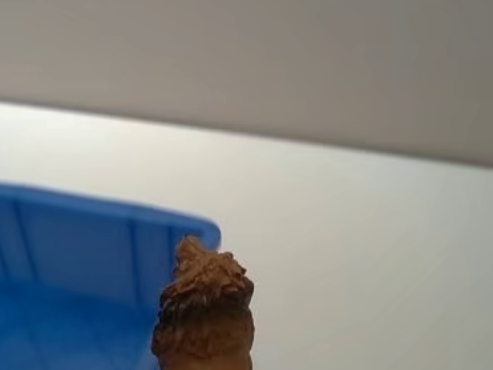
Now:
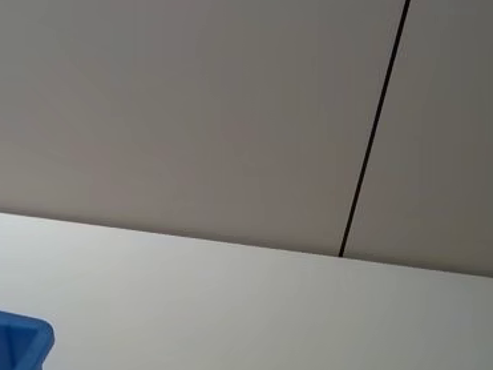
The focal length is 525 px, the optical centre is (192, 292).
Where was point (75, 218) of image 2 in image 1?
[210, 125]
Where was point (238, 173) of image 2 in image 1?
[405, 69]
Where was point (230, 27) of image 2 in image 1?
out of view
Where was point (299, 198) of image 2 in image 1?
[477, 100]
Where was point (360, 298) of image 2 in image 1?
out of view
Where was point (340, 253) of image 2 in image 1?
out of view
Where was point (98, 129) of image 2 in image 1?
[245, 20]
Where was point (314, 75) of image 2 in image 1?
out of view
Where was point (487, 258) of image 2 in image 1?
out of view
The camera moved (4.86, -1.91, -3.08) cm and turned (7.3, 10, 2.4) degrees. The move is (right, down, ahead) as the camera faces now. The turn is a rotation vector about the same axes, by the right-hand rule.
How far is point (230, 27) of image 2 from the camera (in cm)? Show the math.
Match in image 1: out of view, so can't triangulate
Estimated depth ≈ 45.6 cm
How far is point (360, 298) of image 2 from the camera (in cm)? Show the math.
Match in image 1: out of view, so can't triangulate
Estimated depth ≈ 49.4 cm
